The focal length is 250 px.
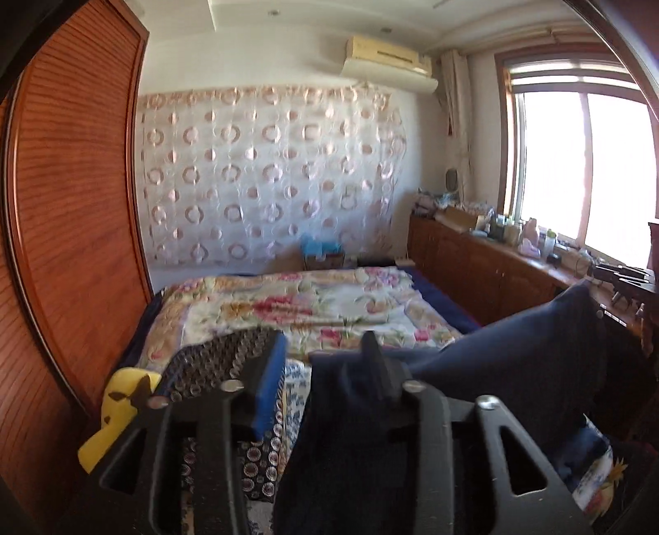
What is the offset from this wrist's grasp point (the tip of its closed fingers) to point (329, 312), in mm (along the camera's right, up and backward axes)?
(26, -123, -973)

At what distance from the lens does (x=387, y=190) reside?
80.10 inches

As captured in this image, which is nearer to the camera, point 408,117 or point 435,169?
point 408,117

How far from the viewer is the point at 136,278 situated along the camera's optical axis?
870 mm

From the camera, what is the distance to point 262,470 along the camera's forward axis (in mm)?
187

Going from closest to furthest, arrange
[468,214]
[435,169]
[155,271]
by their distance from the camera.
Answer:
[468,214] < [155,271] < [435,169]

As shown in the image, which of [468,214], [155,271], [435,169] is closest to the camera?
[468,214]

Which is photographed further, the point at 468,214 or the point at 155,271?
the point at 155,271

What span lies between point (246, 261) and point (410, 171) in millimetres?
1620

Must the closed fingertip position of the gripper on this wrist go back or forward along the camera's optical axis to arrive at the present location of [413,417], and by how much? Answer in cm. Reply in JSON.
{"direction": "back", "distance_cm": 6.1}

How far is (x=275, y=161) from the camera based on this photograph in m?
1.751

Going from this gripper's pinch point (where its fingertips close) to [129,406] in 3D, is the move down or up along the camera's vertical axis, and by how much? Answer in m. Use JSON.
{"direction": "down", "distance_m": 0.196}

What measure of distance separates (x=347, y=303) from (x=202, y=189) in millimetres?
1373

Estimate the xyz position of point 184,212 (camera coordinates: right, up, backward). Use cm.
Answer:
(-106.6, 49.0, -169.7)

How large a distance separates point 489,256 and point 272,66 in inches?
83.08

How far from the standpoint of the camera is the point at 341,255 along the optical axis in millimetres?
1944

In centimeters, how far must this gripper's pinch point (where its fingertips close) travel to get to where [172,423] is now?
8.5

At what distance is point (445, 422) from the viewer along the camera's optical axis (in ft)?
0.202

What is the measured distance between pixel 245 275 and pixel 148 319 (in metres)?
0.616

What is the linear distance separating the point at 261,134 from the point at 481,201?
1.857 m

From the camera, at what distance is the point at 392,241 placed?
224.9cm

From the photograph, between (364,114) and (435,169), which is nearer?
(364,114)

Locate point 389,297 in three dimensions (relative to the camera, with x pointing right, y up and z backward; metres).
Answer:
(0.324, -0.105, -1.219)

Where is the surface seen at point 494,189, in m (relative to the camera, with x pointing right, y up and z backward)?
(1.388, 0.709, -1.632)

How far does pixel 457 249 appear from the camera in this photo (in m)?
1.692

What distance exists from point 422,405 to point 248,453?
0.217m

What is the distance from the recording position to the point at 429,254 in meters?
2.019
